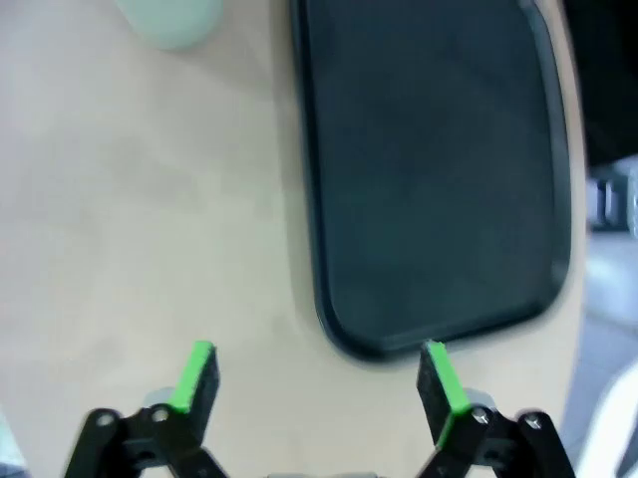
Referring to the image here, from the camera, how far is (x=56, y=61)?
182 mm

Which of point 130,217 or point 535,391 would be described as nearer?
point 130,217

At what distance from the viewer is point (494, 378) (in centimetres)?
31.1

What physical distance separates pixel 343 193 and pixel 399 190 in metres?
0.043

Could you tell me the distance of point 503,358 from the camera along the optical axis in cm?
31.2

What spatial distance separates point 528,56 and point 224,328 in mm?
368

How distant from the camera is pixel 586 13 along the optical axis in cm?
27.4

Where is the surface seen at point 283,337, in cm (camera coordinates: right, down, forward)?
(-2.7, 6.5, 25.0)

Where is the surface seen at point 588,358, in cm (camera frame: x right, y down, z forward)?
(155.9, 65.3, 162.1)

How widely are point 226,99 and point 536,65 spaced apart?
0.298m

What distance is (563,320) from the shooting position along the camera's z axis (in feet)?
1.095

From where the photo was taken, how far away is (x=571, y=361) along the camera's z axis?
1.146 feet

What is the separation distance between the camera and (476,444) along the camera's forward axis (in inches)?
3.01

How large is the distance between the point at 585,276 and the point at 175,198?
424 mm

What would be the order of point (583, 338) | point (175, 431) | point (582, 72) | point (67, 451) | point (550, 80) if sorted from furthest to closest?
1. point (583, 338)
2. point (582, 72)
3. point (550, 80)
4. point (67, 451)
5. point (175, 431)

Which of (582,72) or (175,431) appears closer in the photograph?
(175,431)

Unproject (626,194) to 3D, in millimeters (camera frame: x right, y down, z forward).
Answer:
(1264, -213, 1097)

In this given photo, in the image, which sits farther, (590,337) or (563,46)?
(590,337)

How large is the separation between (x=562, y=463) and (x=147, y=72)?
0.931 feet

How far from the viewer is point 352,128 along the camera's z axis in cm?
24.3

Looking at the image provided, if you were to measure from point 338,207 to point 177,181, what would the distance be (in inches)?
4.32

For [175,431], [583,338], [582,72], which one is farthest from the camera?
[583,338]

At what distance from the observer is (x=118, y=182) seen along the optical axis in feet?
0.686
